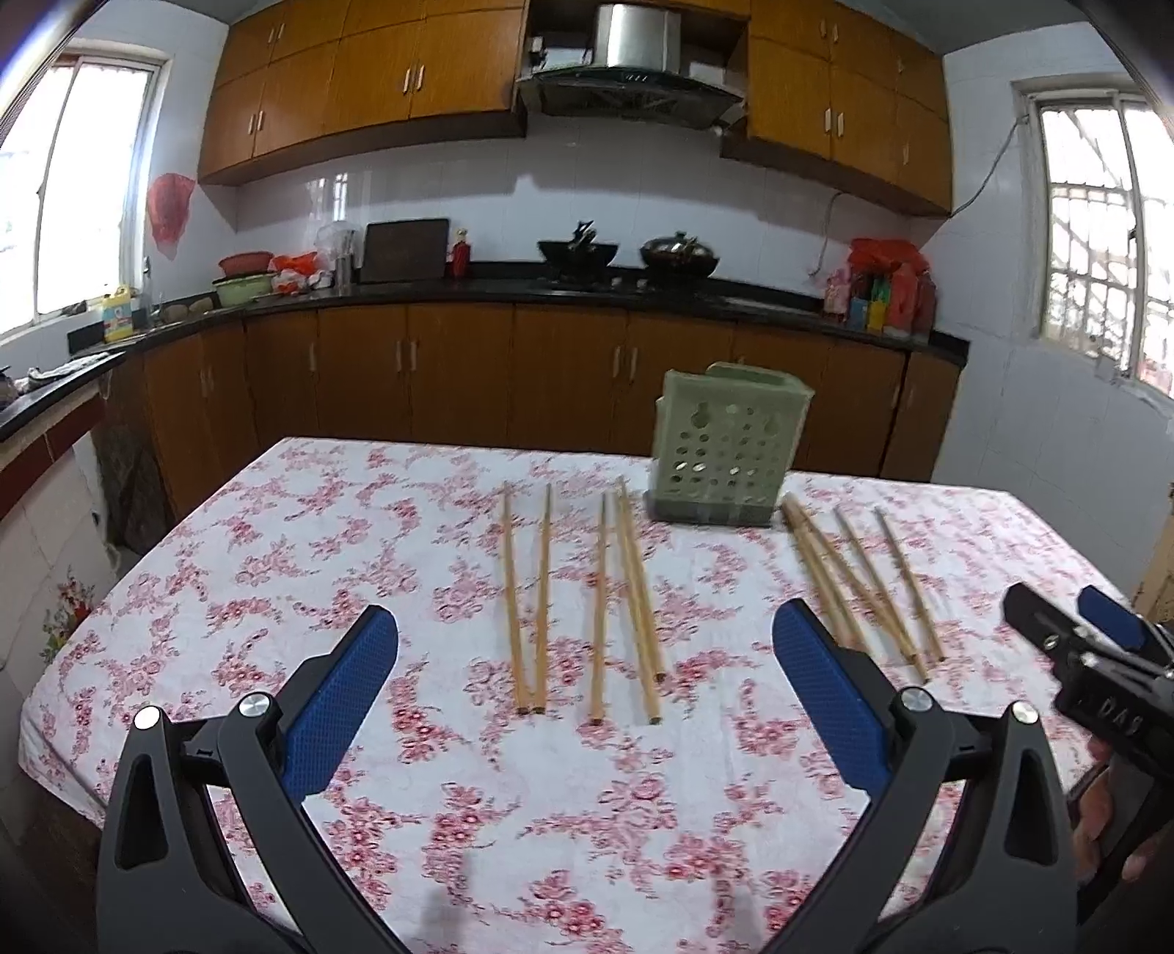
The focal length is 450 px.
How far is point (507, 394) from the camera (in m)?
1.56
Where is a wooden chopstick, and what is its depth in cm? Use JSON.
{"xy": [899, 555], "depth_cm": 38.8}
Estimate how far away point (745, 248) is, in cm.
183.5
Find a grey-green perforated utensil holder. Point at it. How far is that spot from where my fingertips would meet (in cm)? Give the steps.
Where the fingertips would meet: at (585, 595), depth ≈ 13.1 cm
Grey-green perforated utensil holder: at (731, 422), depth ≈ 38.2 cm
Forward = object depth − fingertip depth = 38.2 − 13.1 = 25.1 cm
Right of the fingertips ≈ 12.8 cm
Down from the fingertips ≈ -8.3 cm
Total distance = √(forward² + right² + down²) = √(25.1² + 12.8² + (-8.3)²) = 29.4 cm
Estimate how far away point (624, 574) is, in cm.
35.2
